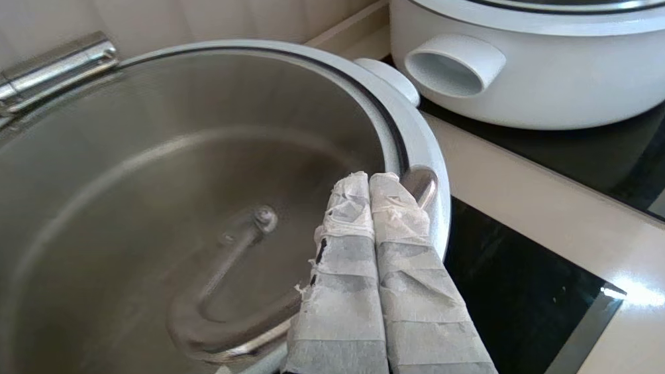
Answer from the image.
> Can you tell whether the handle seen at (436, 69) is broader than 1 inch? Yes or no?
Yes.
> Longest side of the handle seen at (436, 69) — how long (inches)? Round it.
About 3 inches.
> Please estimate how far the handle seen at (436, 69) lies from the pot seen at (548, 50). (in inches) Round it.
About 4 inches.
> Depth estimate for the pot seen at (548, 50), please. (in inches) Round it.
About 14 inches.
